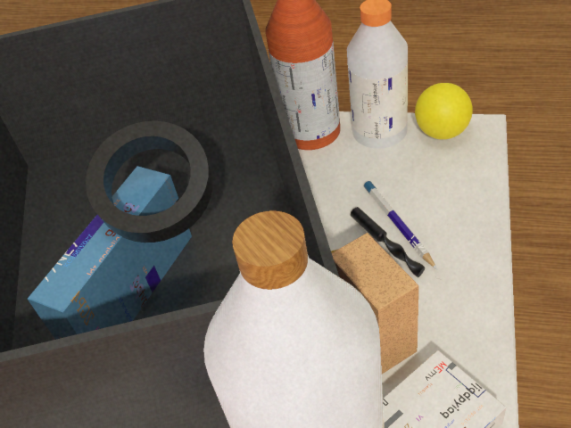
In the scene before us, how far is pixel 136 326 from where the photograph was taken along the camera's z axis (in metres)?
0.436

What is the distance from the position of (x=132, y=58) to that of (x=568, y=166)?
4.277 ft

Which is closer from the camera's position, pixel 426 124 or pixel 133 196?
pixel 133 196

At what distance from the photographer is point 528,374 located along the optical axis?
4.444ft

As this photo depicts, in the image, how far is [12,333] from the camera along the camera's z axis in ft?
2.134

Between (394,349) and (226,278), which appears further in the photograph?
(226,278)

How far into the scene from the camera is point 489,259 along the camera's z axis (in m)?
0.646

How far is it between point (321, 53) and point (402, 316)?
11.52 inches

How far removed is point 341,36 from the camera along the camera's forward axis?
221.6 cm

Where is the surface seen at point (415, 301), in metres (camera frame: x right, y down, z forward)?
(0.100, 0.068, 0.532)

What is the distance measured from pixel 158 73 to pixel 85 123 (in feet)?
0.350

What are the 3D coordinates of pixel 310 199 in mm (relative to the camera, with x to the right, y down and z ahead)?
(18, -11, 492)

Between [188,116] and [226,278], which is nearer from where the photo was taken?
[226,278]

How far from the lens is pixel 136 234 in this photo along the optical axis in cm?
57.5

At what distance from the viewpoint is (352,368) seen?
316 mm

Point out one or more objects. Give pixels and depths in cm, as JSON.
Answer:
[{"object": "box", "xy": [110, 265], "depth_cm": 59.1}, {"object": "bottle", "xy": [292, 338], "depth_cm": 29.9}]

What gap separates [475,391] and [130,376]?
0.259m

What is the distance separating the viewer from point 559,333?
1407 mm
